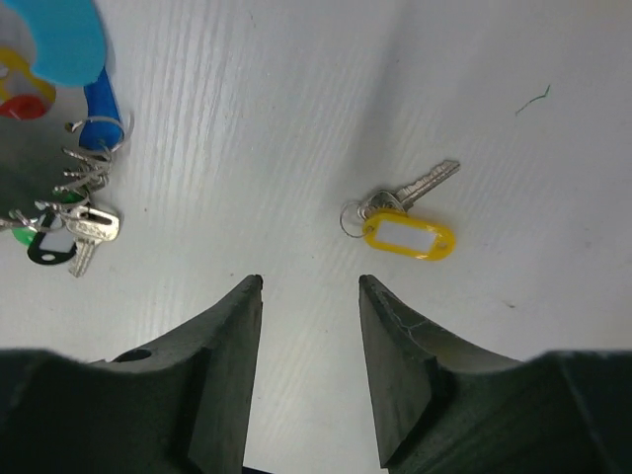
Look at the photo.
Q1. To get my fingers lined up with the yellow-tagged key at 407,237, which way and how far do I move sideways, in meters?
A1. Right by 0.050 m.

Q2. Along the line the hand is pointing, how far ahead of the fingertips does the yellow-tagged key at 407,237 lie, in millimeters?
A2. Roughly 46 mm.

